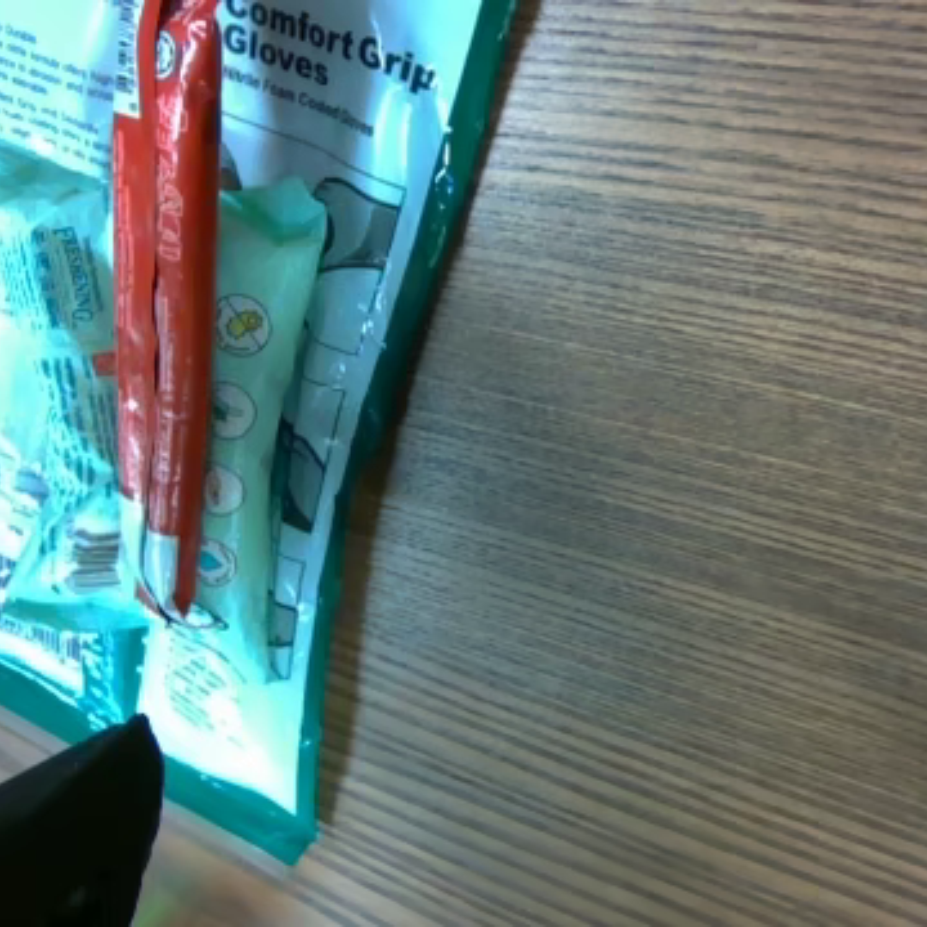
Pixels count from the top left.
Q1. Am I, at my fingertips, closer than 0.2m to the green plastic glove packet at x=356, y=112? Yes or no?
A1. Yes.

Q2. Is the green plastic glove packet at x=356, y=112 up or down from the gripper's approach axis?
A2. Up.

